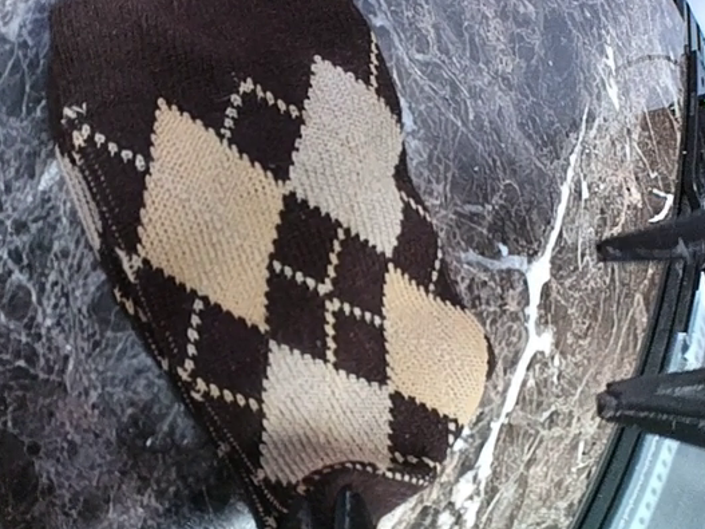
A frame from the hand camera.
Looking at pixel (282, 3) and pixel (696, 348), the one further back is pixel (696, 348).
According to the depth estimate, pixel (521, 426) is 0.164 meters from the camera.
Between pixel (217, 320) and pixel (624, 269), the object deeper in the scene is pixel (624, 269).
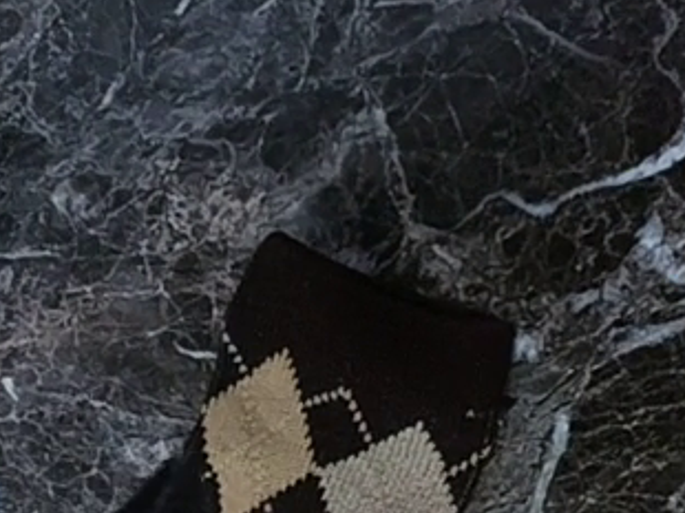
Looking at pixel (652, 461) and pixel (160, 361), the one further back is pixel (160, 361).
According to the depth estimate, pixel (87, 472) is 0.225 meters from the camera.
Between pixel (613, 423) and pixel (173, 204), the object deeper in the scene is pixel (173, 204).
